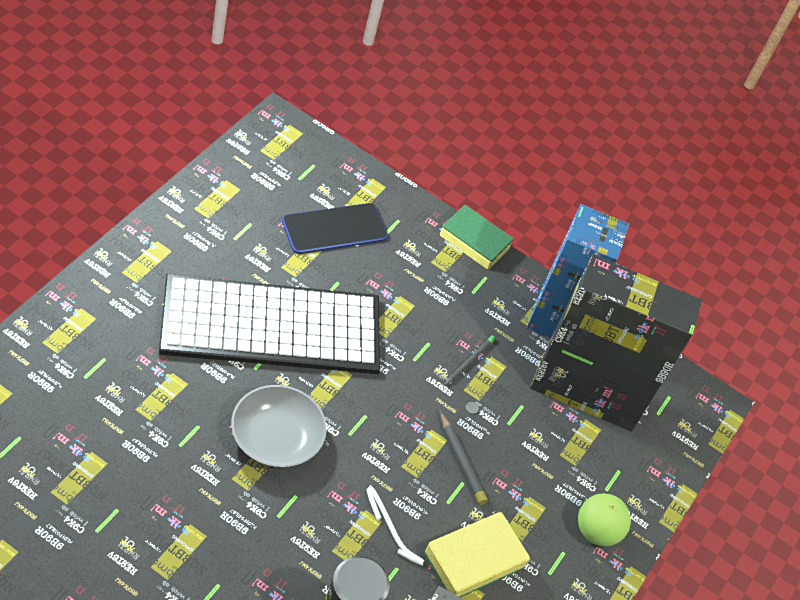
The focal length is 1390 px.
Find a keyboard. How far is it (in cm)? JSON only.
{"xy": [270, 324], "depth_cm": 191.7}
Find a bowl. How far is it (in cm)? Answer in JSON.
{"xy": [278, 425], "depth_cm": 183.8}
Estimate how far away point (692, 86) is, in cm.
363.8
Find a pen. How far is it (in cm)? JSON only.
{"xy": [470, 360], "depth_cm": 196.0}
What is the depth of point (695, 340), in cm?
312.1
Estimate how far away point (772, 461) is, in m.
2.962
